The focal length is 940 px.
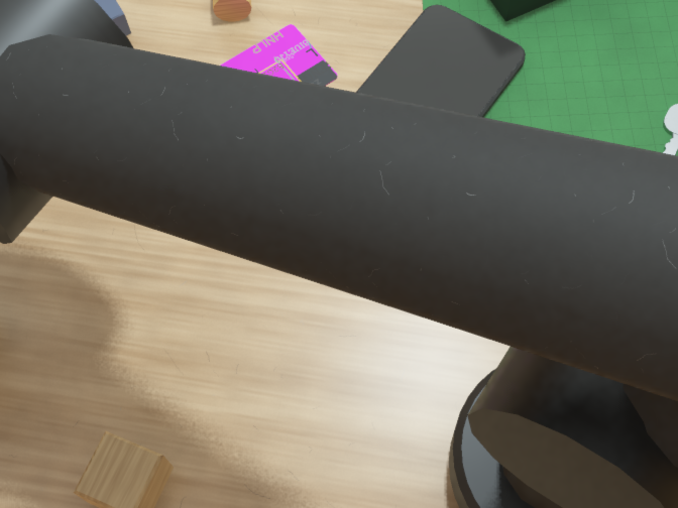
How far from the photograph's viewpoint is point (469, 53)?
590 mm

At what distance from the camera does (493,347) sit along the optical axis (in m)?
0.516

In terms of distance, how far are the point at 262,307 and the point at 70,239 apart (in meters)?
0.125

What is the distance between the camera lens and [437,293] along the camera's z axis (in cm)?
25.9

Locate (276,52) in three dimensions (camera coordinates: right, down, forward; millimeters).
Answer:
(-40, -130, 606)

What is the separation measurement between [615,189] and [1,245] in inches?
16.48

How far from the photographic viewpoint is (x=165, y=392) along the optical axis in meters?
0.511

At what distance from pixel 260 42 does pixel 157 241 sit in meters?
0.153

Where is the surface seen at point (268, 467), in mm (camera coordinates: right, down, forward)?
(-37, 112, 492)

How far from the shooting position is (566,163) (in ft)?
0.795

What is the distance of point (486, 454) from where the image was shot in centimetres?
45.6

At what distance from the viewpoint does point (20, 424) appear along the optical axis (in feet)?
1.661

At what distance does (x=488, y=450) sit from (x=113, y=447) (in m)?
0.203

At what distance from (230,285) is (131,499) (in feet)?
0.445

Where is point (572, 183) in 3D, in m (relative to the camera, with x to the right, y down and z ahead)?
(0.059, -0.018, 0.238)

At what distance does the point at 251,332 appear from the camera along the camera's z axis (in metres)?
0.525

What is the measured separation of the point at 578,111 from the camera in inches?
22.80
